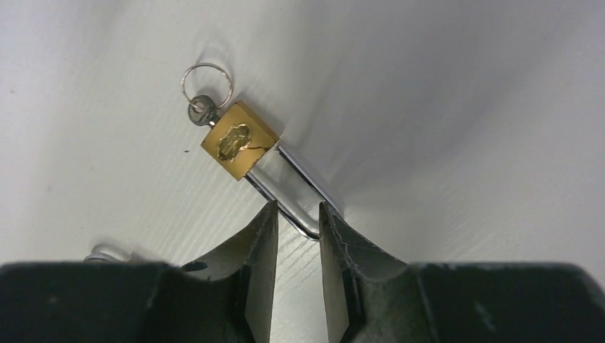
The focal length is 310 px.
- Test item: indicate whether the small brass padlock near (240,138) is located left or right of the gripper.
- left
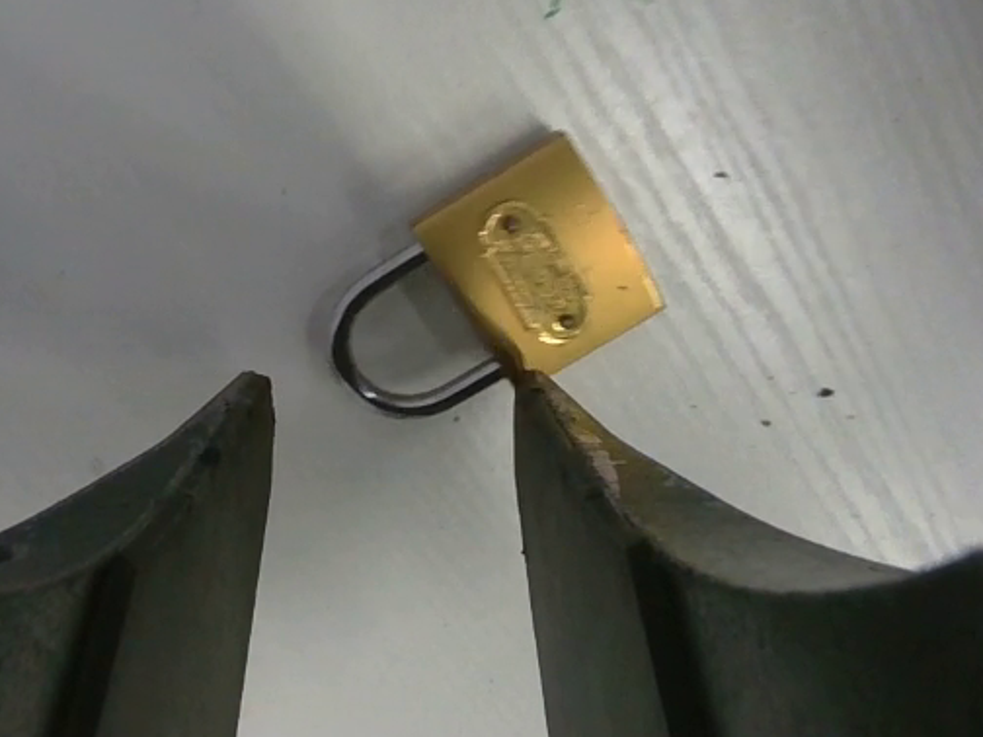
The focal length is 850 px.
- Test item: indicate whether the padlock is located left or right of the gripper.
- right
